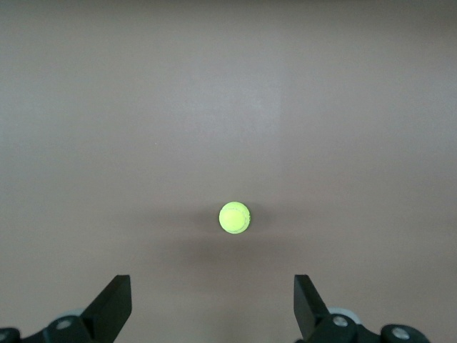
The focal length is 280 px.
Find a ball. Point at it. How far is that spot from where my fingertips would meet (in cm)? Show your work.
Where the fingertips would meet: at (213, 279), depth: about 16.4 cm
Ball: at (233, 214), depth: about 56.1 cm
Ahead = object depth - fingertip depth = 56.1 - 16.4 = 39.7 cm
Right of the fingertips: about 1.7 cm
Down from the fingertips: about 1.9 cm
Distance = sqrt(ahead^2 + right^2 + down^2) = sqrt(39.7^2 + 1.7^2 + 1.9^2) = 39.8 cm
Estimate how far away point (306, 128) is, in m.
0.588
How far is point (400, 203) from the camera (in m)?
0.599
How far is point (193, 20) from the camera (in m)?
0.572
